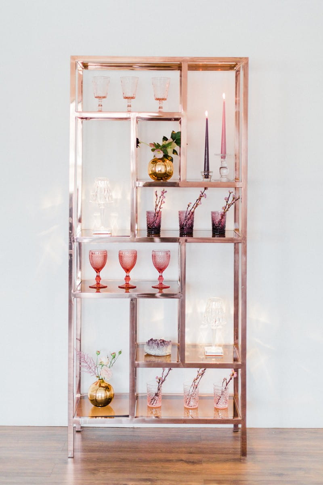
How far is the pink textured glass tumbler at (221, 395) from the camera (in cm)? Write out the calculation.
Edge pixels: (221, 383), (221, 410)
Real size ≈ 13.2 cm
Size in the image = 410 - 383 = 27 px
Focal length ≈ 510 px
Depth = focal length * real size / size in the image = 510 * 13.2 / 27 = 249.3 cm
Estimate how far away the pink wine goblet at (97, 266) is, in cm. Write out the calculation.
Edge pixels: (98, 250), (97, 291)
Real size ≈ 20.4 cm
Size in the image = sqrt((98 - 97)^2 + (291 - 250)^2) = 41 px
Depth = focal length * real size / size in the image = 510 * 20.4 / 41 = 253.8 cm
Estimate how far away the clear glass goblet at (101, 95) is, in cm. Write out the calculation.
Edge pixels: (101, 76), (98, 111)
Real size ≈ 16.8 cm
Size in the image = sqrt((101 - 98)^2 + (111 - 76)^2) = 35 px
Depth = focal length * real size / size in the image = 510 * 16.8 / 35 = 244.8 cm
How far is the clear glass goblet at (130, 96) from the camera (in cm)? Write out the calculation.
Edge pixels: (129, 76), (129, 111)
Real size ≈ 17.0 cm
Size in the image = 111 - 76 = 35 px
Depth = focal length * real size / size in the image = 510 * 17.0 / 35 = 247.7 cm
